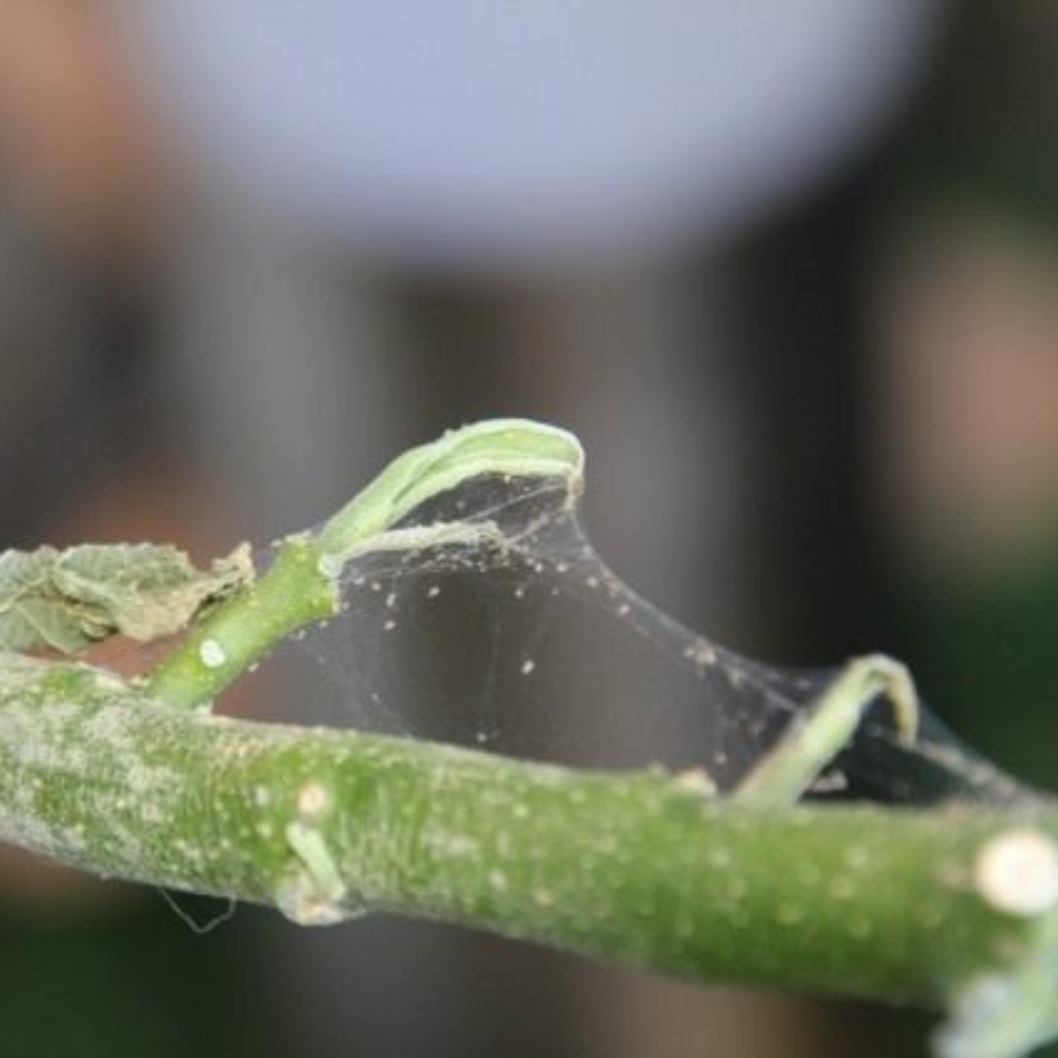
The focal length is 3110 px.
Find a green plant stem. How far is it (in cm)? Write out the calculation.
Pixel: (246, 628)
Edges: (159, 699), (320, 563)
Apparent size = sqrt((320 - 159)**2 + (699 - 563)**2) = 211 px
Real size ~ 1.0 cm
Depth = focal length * real size / apparent size = 3110 * 1.0 / 211 = 14.7 cm
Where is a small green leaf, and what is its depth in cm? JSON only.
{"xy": [60, 595], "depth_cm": 16.1}
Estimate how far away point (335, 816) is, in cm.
14.0
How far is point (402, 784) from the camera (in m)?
0.14
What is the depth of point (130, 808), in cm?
14.5
